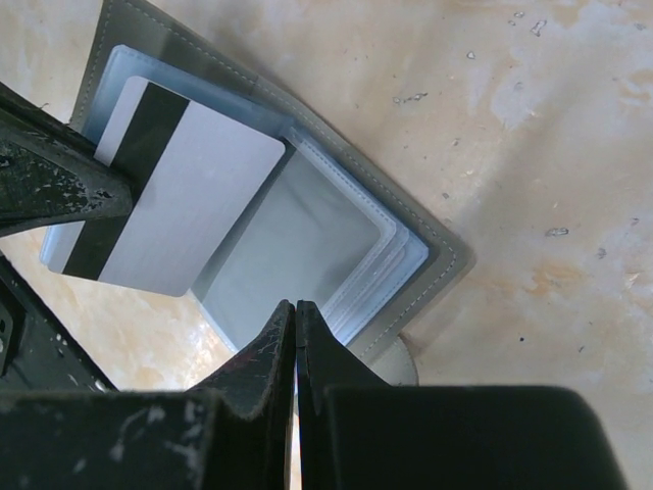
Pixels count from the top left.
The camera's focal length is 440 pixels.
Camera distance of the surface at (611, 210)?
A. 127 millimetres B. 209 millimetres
A.
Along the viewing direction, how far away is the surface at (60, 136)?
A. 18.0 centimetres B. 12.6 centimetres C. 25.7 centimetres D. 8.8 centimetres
B.
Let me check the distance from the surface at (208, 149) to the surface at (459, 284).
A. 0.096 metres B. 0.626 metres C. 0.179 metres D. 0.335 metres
A.
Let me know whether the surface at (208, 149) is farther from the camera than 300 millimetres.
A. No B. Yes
A.
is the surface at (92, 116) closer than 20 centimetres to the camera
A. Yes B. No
A.
